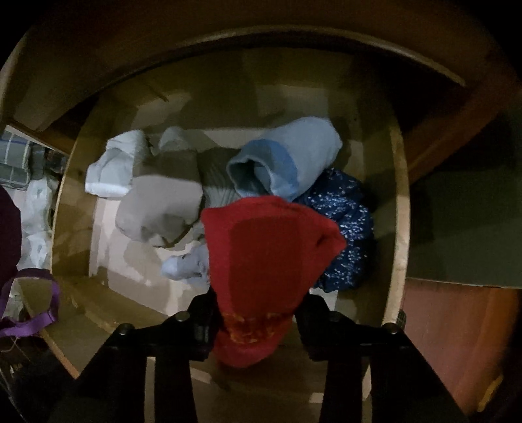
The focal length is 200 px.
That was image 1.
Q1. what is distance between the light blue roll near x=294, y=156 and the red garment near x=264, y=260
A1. Approximately 2.8 in.

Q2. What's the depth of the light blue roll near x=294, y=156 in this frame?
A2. Approximately 4.6 in.

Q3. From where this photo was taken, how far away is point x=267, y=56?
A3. Approximately 5.9 in.

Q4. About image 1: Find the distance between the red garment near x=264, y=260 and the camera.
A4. Approximately 3.1 in.

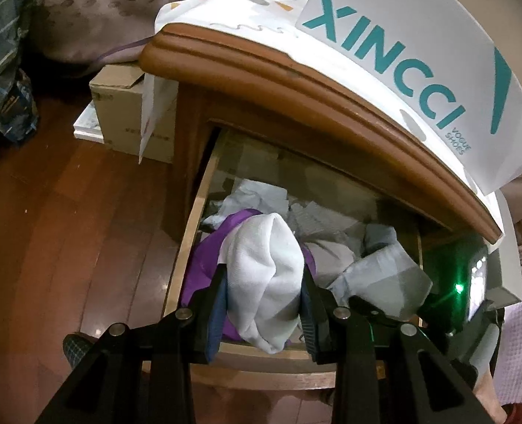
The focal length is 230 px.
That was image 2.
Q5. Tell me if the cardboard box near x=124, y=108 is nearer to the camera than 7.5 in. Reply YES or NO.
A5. NO.

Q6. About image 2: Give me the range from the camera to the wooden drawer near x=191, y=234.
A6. Approximately 8.4 in.

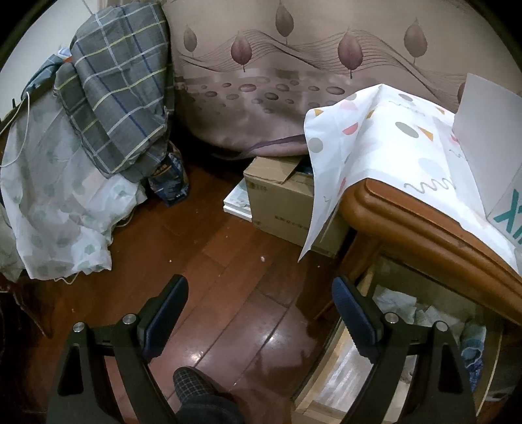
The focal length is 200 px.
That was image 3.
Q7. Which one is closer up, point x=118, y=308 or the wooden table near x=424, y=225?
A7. The wooden table near x=424, y=225.

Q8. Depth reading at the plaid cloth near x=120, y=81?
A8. Approximately 17.5 in.

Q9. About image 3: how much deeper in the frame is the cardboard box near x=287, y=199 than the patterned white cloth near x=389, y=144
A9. Approximately 14.1 in.

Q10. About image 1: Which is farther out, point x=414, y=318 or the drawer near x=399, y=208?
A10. Point x=414, y=318.

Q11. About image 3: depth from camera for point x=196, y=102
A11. Approximately 22.6 in.

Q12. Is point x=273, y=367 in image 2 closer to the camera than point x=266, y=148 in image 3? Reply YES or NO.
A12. YES.

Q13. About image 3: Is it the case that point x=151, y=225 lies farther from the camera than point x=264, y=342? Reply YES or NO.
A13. YES.

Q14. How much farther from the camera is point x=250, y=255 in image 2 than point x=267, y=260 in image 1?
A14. 0.9 in.

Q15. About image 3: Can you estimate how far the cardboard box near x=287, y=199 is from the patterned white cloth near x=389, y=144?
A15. Approximately 14.2 in.

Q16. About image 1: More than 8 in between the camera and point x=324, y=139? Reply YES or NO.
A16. NO.

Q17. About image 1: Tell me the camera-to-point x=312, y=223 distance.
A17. Approximately 3.2 in.

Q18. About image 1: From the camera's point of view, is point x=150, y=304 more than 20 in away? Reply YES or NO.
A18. NO.

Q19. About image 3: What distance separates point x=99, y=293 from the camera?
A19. Approximately 22.4 in.

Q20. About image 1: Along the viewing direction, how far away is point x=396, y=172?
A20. Approximately 4.0 in.

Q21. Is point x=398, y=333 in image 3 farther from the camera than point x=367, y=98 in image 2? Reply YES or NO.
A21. NO.

